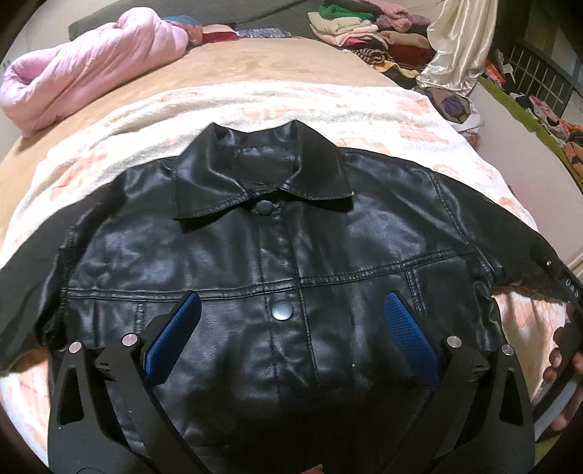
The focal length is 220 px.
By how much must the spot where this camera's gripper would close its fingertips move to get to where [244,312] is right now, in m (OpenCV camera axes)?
(-0.036, 0.027, 0.033)

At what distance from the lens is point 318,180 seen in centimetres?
23.1

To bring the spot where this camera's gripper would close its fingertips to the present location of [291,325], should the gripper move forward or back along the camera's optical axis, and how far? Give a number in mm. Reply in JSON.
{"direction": "forward", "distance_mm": 29}

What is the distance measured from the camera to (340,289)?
0.182m

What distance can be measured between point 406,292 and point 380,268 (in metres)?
0.034

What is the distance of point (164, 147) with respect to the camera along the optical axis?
10.54 inches

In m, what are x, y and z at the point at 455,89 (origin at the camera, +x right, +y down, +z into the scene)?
(1.230, -1.075, 1.076)

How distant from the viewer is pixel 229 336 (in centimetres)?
15.1

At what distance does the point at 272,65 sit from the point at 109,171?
63.0 centimetres

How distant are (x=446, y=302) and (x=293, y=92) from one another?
46.0cm

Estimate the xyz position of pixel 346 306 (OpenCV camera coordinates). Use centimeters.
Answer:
(4.5, 6.0, 17.4)

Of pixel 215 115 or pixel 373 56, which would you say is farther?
pixel 373 56

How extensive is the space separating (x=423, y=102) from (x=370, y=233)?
0.587 meters

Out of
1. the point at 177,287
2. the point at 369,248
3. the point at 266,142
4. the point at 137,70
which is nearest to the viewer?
the point at 177,287

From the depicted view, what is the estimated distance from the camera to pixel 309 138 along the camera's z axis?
10.37 inches

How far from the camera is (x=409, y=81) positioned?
118.1 centimetres

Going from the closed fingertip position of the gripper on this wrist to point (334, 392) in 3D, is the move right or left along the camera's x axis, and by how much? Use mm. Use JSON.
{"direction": "right", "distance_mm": 31}

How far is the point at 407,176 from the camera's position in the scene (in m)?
0.258

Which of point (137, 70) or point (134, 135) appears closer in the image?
point (134, 135)

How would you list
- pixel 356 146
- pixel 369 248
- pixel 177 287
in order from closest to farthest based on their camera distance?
pixel 177 287 < pixel 369 248 < pixel 356 146

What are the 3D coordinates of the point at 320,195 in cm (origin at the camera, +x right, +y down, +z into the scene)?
(3.0, -3.8, 22.3)

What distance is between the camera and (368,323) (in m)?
0.166

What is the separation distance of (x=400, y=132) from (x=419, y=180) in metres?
0.182

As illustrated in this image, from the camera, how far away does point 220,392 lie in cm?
12.3

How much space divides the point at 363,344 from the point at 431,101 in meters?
1.580

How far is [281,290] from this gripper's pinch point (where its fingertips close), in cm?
4.7

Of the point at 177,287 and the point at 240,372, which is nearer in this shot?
the point at 240,372
